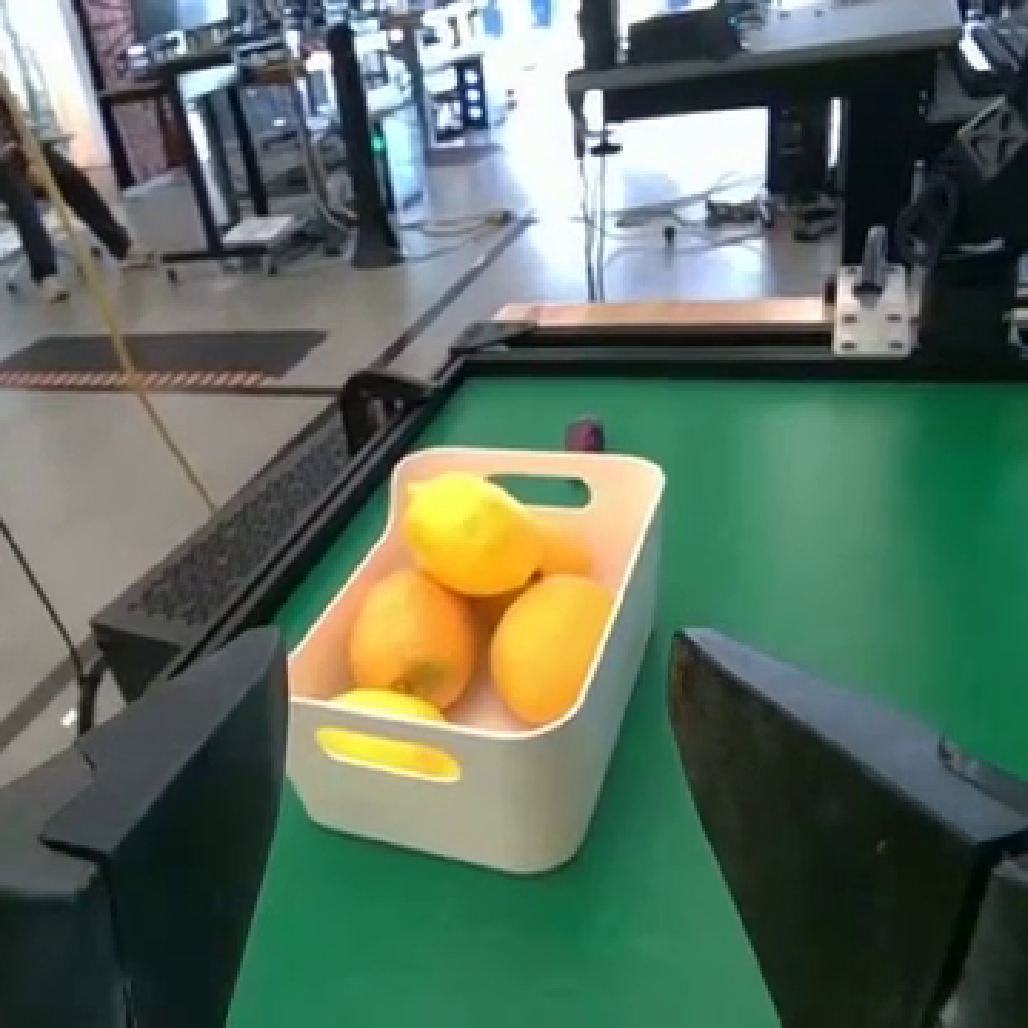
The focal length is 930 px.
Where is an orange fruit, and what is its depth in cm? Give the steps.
Position in the image: (415, 629)
Endpoints: (354, 619), (475, 653)
Size in pixels = sqrt((475 - 354)^2 + (653 - 619)^2) = 126 px
Physical size: about 5.6 cm
Depth = focal length * physical size / size in pixels = 930 * 5.6 / 126 = 41.3 cm
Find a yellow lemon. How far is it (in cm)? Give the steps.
Position in the image: (466, 526)
Endpoints: (416, 482), (517, 583)
Size in pixels = sqrt((517 - 416)^2 + (583 - 482)^2) = 143 px
Physical size: about 6.4 cm
Depth = focal length * physical size / size in pixels = 930 * 6.4 / 143 = 41.6 cm
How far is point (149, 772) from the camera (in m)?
0.071
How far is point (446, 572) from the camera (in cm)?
41.4
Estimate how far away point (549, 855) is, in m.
0.347
